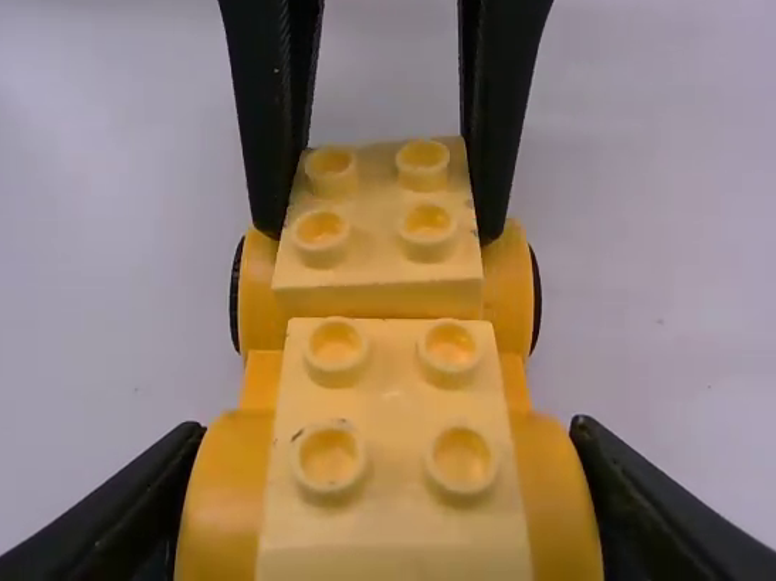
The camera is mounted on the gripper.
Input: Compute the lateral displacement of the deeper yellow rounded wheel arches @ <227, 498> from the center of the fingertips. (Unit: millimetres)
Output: left by 20 mm
